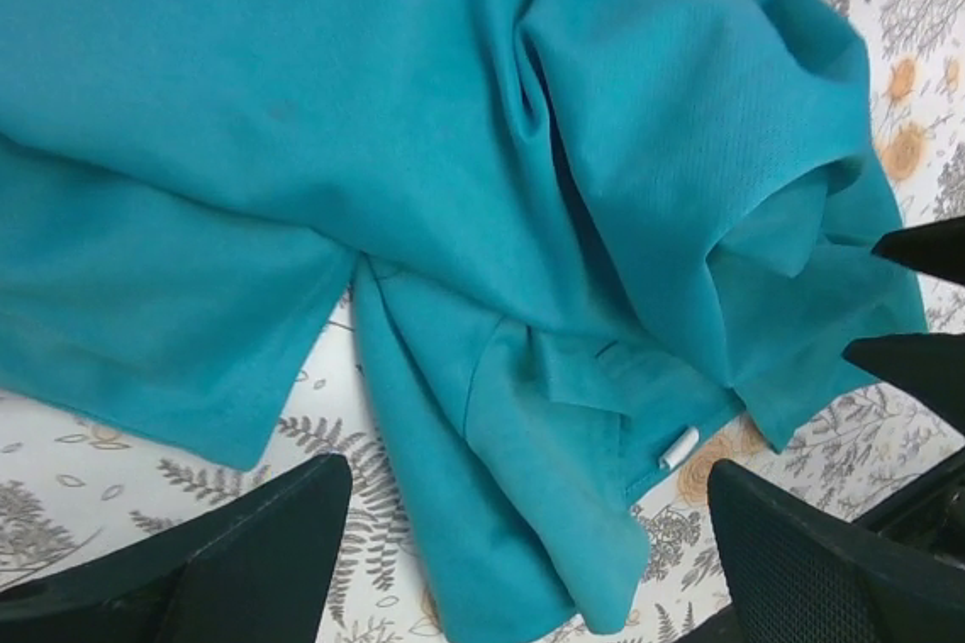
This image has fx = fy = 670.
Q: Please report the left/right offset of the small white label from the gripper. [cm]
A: 7.5 centimetres right
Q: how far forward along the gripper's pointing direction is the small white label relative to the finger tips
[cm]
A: 10.5 centimetres
